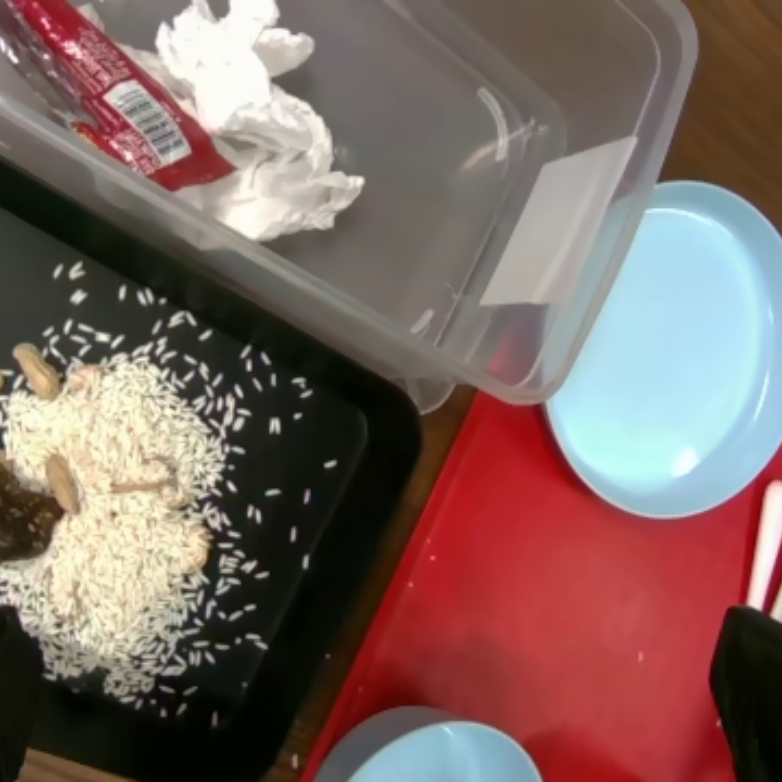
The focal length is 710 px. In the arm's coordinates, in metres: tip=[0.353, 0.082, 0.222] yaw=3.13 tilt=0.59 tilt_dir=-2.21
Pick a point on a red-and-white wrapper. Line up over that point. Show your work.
Red-and-white wrapper: pixel (122, 111)
Going straight down, the gripper lands at: (181, 474)
Gap right in the image ≈ -0.029 m
Gap up in the image ≈ 0.134 m
Image right, in the arm's axes = (cos(yaw), sin(yaw)) = (cos(3.13), sin(3.13)) = (-1.000, 0.012)
Image up, in the arm's axes = (-sin(yaw), cos(yaw)) = (-0.012, -1.000)
Move = gap right × image right + gap up × image up = -0.029 × (-1.000, 0.012) + 0.134 × (-0.012, -1.000) = (0.027, -0.134) m
Target = tip + move = (0.353, 0.082) + (0.027, -0.134) = (0.380, -0.052) m
Distance to move = √(0.027² + (-0.134)²) = 0.137 m
Lined up already (within 0.02 m)? 0.137 ≥ 0.02, so no
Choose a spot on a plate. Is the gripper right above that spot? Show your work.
Plate: pixel (672, 405)
Going straight down, the gripper lands at: (181, 474)
Gap right in the image ≈ 0.278 m
Gap up in the image ≈ 0.033 m
Image right, in the arm's axes = (cos(yaw), sin(yaw)) = (cos(3.13), sin(3.13)) = (-1.000, 0.012)
Image up, in the arm's axes = (-sin(yaw), cos(yaw)) = (-0.012, -1.000)
Move = gap right × image right + gap up × image up = 0.278 × (-1.000, 0.012) + 0.033 × (-0.012, -1.000) = (-0.278, -0.030) m
Target = tip + move = (0.353, 0.082) + (-0.278, -0.030) = (0.075, 0.052) m
Distance to move = √((-0.278)² + (-0.030)²) = 0.280 m
Lined up (within 0.02 m)? 0.280 ≥ 0.02, so no
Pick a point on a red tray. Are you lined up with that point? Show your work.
Red tray: pixel (546, 622)
Going straight down, the gripper lands at: (181, 474)
Gap right in the image ≈ 0.196 m
Gap up in the image ≈ -0.087 m
Image right, in the arm's axes = (cos(yaw), sin(yaw)) = (cos(3.13), sin(3.13)) = (-1.000, 0.012)
Image up, in the arm's axes = (-sin(yaw), cos(yaw)) = (-0.012, -1.000)
Move = gap right × image right + gap up × image up = 0.196 × (-1.000, 0.012) + (-0.087) × (-0.012, -1.000) = (-0.195, 0.089) m
Target = tip + move = (0.353, 0.082) + (-0.195, 0.089) = (0.158, 0.171) m
Distance to move = √((-0.195)² + 0.089²) = 0.214 m
Lined up (within 0.02 m)? 0.214 ≥ 0.02, so no
